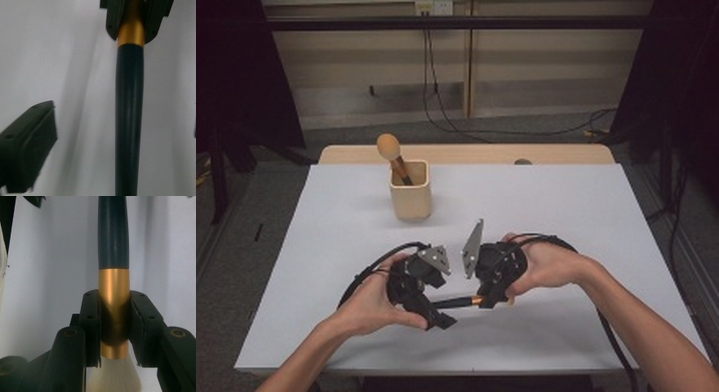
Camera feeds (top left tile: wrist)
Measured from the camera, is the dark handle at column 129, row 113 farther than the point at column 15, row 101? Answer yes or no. No.
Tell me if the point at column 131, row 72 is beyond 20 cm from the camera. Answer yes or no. No.
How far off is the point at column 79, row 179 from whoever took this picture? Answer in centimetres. 13.8 cm.
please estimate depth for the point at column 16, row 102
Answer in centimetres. 14.9 cm.
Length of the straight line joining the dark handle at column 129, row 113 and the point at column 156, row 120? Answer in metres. 0.077 m.
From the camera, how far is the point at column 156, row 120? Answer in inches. 6.2 in.
